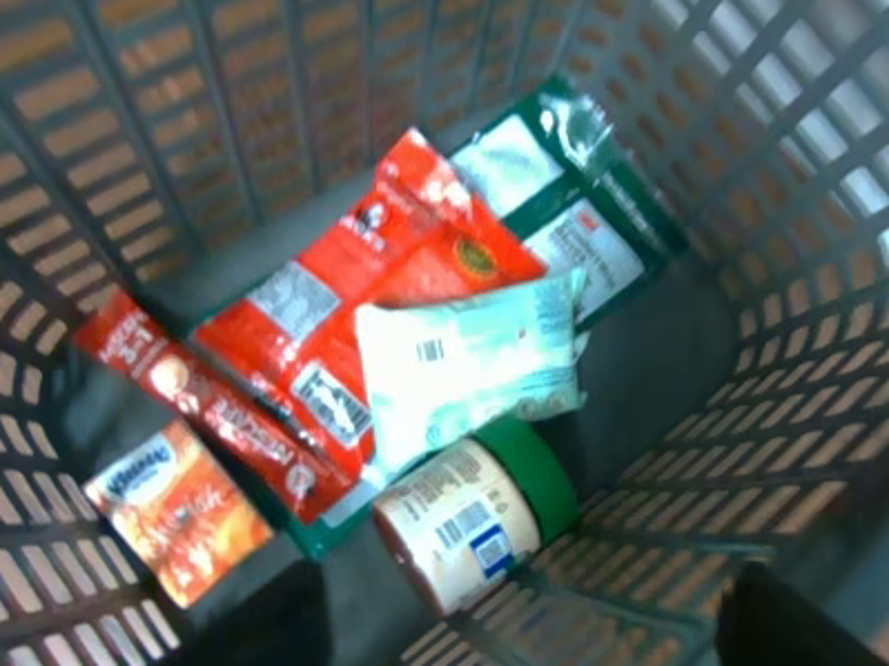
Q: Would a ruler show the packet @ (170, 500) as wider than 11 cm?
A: No.
